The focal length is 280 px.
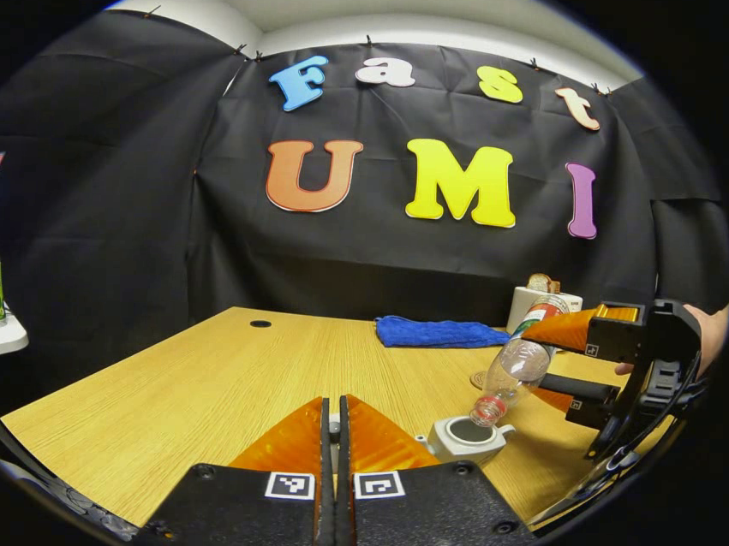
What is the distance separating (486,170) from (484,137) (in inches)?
5.87

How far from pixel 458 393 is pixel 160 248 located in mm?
831

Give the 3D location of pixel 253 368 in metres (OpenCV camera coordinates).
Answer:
(-0.163, 0.161, 0.354)

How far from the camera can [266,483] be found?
2.12 inches

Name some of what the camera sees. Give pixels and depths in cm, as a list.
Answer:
- open teapot (468, 436): 17.1 cm

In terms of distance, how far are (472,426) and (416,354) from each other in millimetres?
329

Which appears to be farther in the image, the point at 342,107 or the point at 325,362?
the point at 342,107

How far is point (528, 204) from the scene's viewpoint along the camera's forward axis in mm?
708

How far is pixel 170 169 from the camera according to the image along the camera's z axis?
2.006ft

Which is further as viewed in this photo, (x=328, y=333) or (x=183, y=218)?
(x=183, y=218)

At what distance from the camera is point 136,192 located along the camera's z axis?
51.4 cm

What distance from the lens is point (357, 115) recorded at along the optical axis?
2.549 ft

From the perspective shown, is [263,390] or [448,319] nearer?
[263,390]

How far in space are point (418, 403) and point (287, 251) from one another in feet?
1.92

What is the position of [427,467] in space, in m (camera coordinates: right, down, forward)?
(0.023, 0.072, 0.066)

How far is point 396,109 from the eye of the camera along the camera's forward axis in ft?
2.48

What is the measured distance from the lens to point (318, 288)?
74.8 cm

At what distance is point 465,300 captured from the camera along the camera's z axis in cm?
73.8
